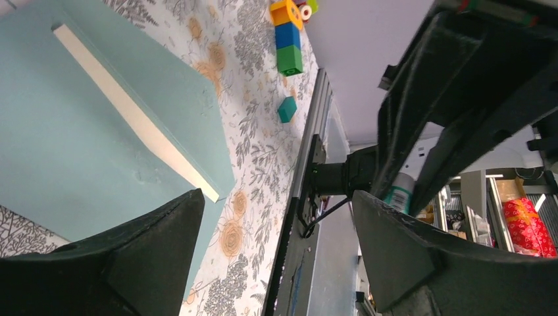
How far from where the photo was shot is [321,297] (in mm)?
559

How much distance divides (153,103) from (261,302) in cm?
27.6

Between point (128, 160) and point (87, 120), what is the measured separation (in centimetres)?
3.9

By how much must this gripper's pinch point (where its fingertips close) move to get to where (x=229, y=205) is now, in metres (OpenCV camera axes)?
(-0.055, 0.032, 0.172)

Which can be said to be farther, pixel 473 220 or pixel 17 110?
pixel 473 220

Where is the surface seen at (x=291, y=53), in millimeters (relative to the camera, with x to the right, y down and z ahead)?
(18, -175, 459)

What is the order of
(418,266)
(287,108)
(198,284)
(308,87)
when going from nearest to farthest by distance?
(418,266), (198,284), (287,108), (308,87)

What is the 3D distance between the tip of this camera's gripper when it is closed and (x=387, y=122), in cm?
10.9

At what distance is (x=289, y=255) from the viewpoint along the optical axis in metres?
0.447

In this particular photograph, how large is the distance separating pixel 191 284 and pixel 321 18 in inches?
23.19

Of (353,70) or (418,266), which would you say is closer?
(418,266)

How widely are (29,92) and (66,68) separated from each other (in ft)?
0.091

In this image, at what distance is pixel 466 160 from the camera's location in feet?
0.528

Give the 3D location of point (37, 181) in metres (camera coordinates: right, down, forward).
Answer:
(-0.137, 0.011, 0.158)

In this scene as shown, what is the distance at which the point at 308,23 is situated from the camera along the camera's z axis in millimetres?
637

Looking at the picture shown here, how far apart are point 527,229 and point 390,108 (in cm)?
426.6

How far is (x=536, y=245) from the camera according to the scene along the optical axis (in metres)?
3.159

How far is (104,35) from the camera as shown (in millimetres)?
201

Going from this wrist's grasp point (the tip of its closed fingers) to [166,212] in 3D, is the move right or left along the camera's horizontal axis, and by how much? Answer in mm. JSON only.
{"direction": "left", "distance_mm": 41}

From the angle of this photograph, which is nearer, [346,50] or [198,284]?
[198,284]

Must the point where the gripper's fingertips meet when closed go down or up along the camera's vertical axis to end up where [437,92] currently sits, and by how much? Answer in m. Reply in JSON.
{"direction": "up", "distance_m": 0.055}

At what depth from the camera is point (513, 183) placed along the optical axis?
3.801 meters

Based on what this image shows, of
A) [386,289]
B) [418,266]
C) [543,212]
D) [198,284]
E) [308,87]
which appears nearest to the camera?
[418,266]

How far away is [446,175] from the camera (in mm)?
169

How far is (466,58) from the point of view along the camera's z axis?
130 millimetres

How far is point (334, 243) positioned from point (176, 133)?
20.58 inches

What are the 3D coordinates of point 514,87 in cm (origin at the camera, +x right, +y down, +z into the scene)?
(11.2, -3.5, 13.4)
